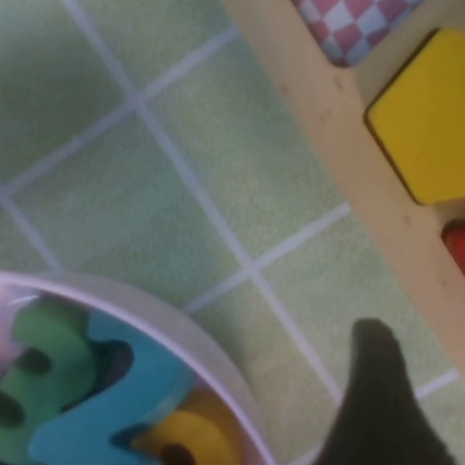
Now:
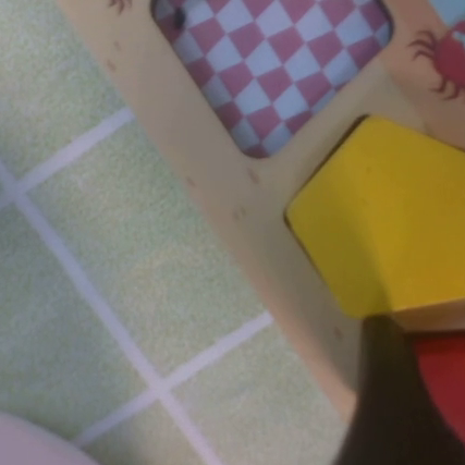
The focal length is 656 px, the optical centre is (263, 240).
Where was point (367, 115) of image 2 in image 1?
[439, 28]
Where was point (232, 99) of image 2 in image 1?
[321, 18]
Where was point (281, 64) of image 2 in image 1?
out of view
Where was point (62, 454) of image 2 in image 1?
[176, 312]
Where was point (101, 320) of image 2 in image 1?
[204, 210]
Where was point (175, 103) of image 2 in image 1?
[272, 22]
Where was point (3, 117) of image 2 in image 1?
[128, 36]
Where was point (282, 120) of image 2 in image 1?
[364, 35]
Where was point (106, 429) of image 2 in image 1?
[206, 303]
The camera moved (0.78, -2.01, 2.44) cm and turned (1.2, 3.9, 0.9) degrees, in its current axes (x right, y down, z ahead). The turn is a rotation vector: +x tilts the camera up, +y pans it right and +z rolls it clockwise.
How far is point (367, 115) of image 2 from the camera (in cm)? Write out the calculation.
Same point in image 1: (439, 28)
Lens distortion: small
With the camera's turn undone = (439, 28) rotated by (-1.2, -3.9, -0.9) degrees = (388, 44)
Shift in y = 44 - 115 = -71 px
Pixels from centre = 44 - 240 = -196 px
Depth = (focal length × move down - pixels from centre × move ahead) / shift = (656 × (-2.01) - (-196) × 2.44) / (-71) = (-1318.56 - (-478.24)) / (-71) = -840.32 / (-71) = 11.8 cm
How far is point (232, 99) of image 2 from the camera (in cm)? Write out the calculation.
Same point in image 1: (321, 18)
Lens distortion: small
With the camera's turn undone = (321, 18) rotated by (-1.2, -3.9, -0.9) degrees = (273, 33)
Shift in y = 33 - 99 = -66 px
Pixels from centre = 33 - 240 = -207 px
Depth = (focal length × move down - pixels from centre × move ahead) / shift = (656 × (-2.01) - (-207) × 2.44) / (-66) = (-1318.56 - (-505.08)) / (-66) = -813.48 / (-66) = 12.3 cm
